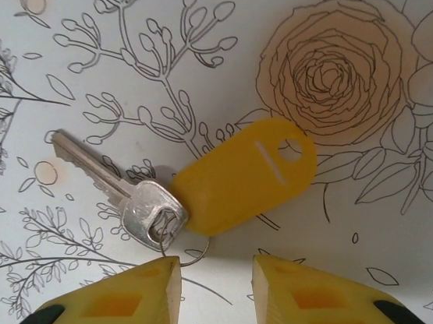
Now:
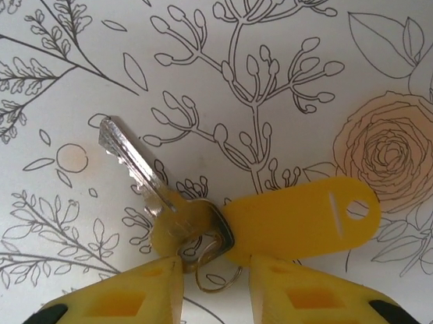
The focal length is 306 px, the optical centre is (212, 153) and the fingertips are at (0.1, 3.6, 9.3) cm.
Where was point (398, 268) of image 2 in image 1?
[395, 205]
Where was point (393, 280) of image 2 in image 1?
[395, 221]
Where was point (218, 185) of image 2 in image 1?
[162, 163]
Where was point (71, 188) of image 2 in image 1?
[54, 198]
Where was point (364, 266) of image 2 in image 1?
[349, 211]
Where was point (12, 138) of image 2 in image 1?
[4, 169]
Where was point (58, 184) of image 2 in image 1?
[44, 196]
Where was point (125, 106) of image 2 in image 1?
[64, 118]
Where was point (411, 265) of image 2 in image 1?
[412, 198]
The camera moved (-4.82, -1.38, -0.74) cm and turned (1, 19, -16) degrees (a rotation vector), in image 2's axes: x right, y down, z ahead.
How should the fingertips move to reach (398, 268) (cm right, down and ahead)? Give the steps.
Same point in image 1: (395, 205)
Lens distortion: small
Corrected for the turn = (395, 205) rotated by (-1, -19, 16) degrees = (259, 234)
Shift in x = 259 - 398 = -139 px
Pixels from centre = 259 - 212 = 47 px
Depth = (focal length * move right - pixels from centre * move ahead) / shift = (306 * (-4.82) - 47 * (-0.74)) / (-139) = (-1474.92 - (-34.78)) / (-139) = -1440.14 / (-139) = 10.4 cm
Right of the camera = (x - centre x) * depth / focal length = (398 - 212) * 10.4 / 306 = 6.3 cm
Down from the camera = (y - centre y) * depth / focal length = (268 - 153) * 10.4 / 306 = 3.9 cm
Offset = (right, down, depth) - fingertips = (6.3, 3.9, 10.4) - (0.1, 3.6, 9.3) = (6.2, 0.3, 1.1) cm
Would the fingertips close on that exact spot? no
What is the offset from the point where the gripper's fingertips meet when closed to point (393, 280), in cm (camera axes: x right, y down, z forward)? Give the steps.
Same point in image 1: (395, 221)
Lens distortion: small
Corrected for the turn = (395, 221) rotated by (-1, -19, 16) degrees = (255, 248)
Shift in x = 255 - 393 = -138 px
Pixels from centre = 255 - 212 = 43 px
Depth = (focal length * move right - pixels from centre * move ahead) / shift = (306 * (-4.82) - 43 * (-0.74)) / (-138) = (-1474.92 - (-31.82)) / (-138) = -1443.1 / (-138) = 10.5 cm
Right of the camera = (x - centre x) * depth / focal length = (393 - 212) * 10.5 / 306 = 6.2 cm
Down from the camera = (y - centre y) * depth / focal length = (280 - 153) * 10.5 / 306 = 4.4 cm
Offset = (right, down, depth) - fingertips = (6.2, 4.4, 10.5) - (0.1, 3.6, 9.3) = (6.1, 0.8, 1.2) cm
Would the fingertips close on that exact spot? no
